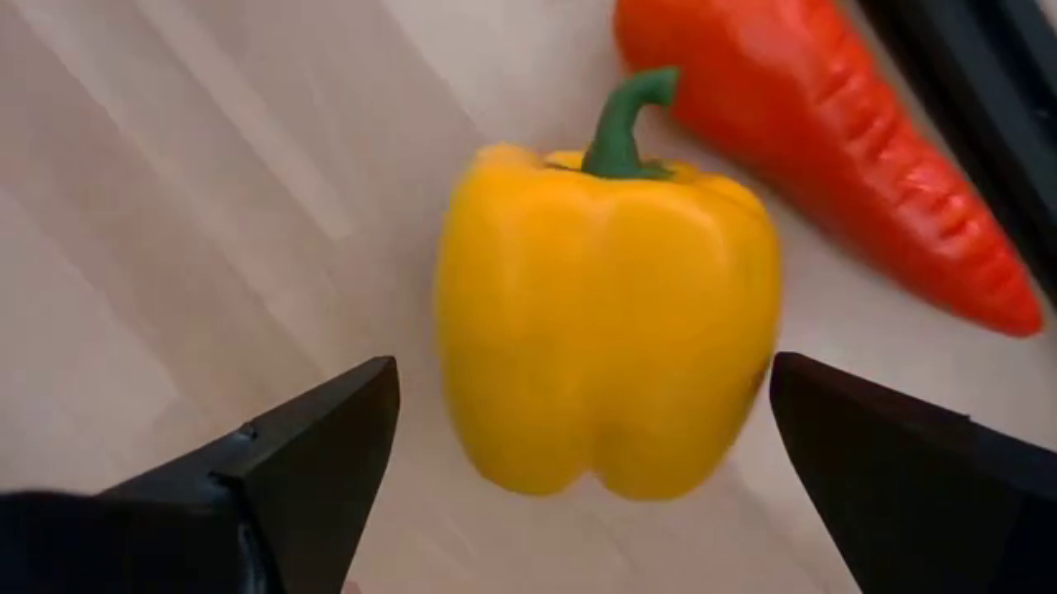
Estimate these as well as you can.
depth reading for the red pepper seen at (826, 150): 119 mm
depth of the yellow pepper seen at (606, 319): 96 mm
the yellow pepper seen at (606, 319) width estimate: 65 mm
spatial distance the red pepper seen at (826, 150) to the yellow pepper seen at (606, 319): 68 mm
